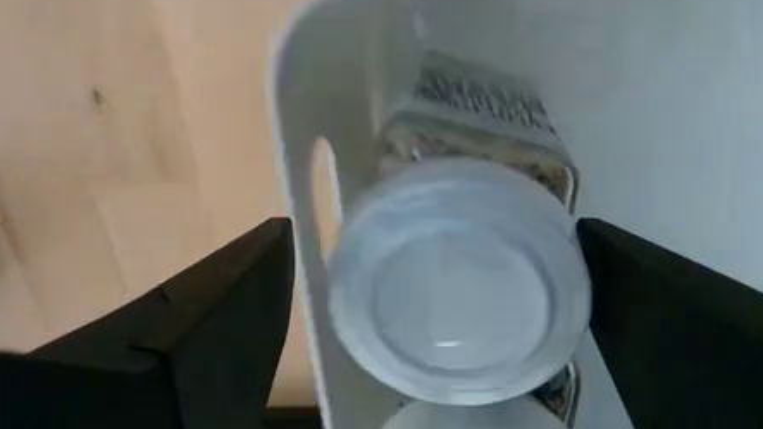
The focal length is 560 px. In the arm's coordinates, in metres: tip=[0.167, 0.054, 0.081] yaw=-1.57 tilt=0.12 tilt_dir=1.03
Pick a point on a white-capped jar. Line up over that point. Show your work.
White-capped jar: at (460, 278)
Going straight down, the gripper lands at: (438, 249)
Gap right in the image ≈ 0.004 m
Gap up in the image ≈ 0.005 m (measured parallel to the ground, though from here the point appears below the landing spot)
Image right, in the arm's axes = (cos(yaw), sin(yaw)) = (cos(-1.57), sin(-1.57)) = (0.001, -1.000)
Image up, in the arm's axes = (-sin(yaw), cos(yaw)) = (1.000, 0.001)
Move = gap right * image right + gap up * image up = 0.004 * (0.001, -1.000) + 0.005 * (1.000, 0.001) = (0.005, -0.004) m
Goal = tip + move = (0.167, 0.054) + (0.005, -0.004) = (0.172, 0.050) m
Length of the move = sqrt(0.005^2 + (-0.004)^2) = 0.006 m
Lined up before moving (within 0.02 m)? 0.006 < 0.02, so yes
